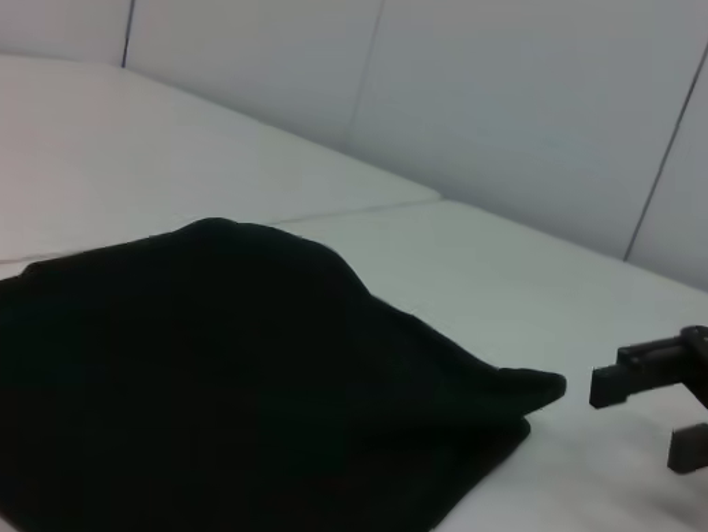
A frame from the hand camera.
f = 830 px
The spot at column 565, row 337 sits deeper in the scene than the spot at column 107, row 408, by 25.8 centimetres.
Behind the spot at column 402, row 493, at a greater camera distance, sits the spot at column 552, row 155, by 56.9 centimetres.
Looking through the camera, the spot at column 440, row 413 is about 42.6 centimetres away.
The camera is separated from the spot at column 304, row 467 by 35.0 centimetres.
The camera sees the spot at column 592, row 483 at a depth of 40.9 centimetres.
The real-world distance between the spot at column 440, row 413 and the spot at column 107, row 408 is approximately 16.7 centimetres.
